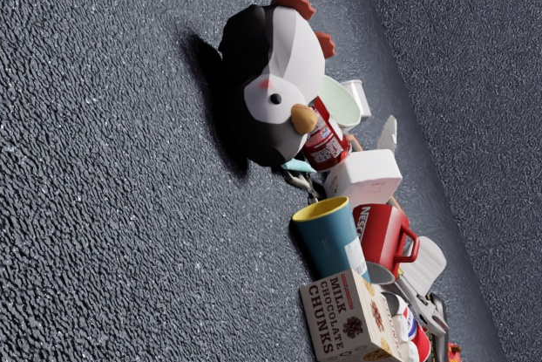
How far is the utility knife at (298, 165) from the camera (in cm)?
110.0
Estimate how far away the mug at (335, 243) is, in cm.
105.7
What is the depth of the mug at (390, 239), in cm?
118.7
